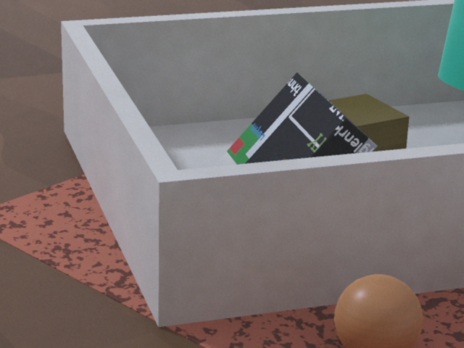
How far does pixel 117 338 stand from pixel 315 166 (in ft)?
0.40

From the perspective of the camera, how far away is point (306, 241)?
1.934ft

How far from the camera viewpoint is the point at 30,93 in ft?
2.88

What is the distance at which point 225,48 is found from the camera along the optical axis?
2.655 feet

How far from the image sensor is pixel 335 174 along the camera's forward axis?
58.0cm

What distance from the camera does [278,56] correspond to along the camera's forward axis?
823mm

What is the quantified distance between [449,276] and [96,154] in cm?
21.4

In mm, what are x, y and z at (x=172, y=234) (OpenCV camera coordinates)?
(-28, 28, 567)

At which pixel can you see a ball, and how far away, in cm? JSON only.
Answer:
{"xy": [378, 314], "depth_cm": 53.8}

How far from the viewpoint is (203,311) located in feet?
1.93

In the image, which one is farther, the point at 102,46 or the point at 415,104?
the point at 415,104

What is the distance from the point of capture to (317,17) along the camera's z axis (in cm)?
82.0

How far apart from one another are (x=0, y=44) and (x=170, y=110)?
0.746 ft

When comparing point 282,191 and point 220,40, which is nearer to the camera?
point 282,191

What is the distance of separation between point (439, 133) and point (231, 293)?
280 millimetres

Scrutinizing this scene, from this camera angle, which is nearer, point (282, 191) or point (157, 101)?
point (282, 191)

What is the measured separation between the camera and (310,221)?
58.6cm

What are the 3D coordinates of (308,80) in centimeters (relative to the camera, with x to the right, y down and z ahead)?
(5.2, -6.4, 83.6)
